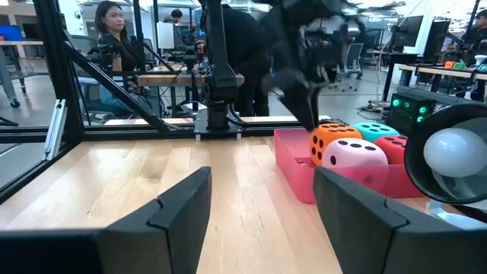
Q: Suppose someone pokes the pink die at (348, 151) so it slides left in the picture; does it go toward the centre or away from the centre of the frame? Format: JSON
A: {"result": "toward the centre"}
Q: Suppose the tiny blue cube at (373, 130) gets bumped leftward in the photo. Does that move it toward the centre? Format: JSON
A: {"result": "yes"}
